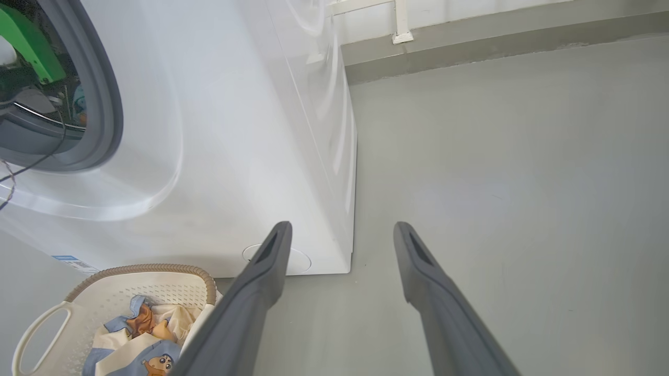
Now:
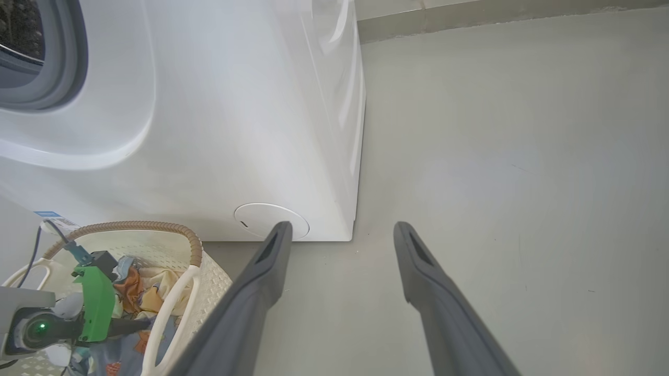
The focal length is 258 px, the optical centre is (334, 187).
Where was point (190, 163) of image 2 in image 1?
[206, 213]
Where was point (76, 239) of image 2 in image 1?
[96, 282]
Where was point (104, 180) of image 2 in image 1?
[126, 228]
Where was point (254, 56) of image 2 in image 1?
[263, 135]
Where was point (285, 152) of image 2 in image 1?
[288, 202]
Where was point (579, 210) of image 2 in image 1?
[553, 235]
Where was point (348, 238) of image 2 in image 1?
[346, 270]
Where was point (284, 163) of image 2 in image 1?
[288, 211]
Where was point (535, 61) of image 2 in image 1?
[508, 97]
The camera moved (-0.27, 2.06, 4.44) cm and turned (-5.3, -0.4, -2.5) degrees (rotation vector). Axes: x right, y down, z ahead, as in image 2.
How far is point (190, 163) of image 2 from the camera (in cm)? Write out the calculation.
In image 1: (206, 213)
Lens distortion: small
With the camera's turn undone = (206, 213) rotated by (5.3, 0.4, 2.5) degrees = (208, 183)
Parallax in y = 183 - 163 = 20 px
Pixels from centre = 183 - 187 = -4 px
Depth = (focal length * move down - pixels from centre * move ahead) / parallax = (258 * 2.06 - (-4) * 4.44) / 20 = (531.48 - (-17.76)) / 20 = 549.24 / 20 = 27.5 cm
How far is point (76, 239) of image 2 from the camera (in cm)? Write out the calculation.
In image 1: (96, 282)
Lens distortion: too large to triangulate
Depth ~ 35.1 cm
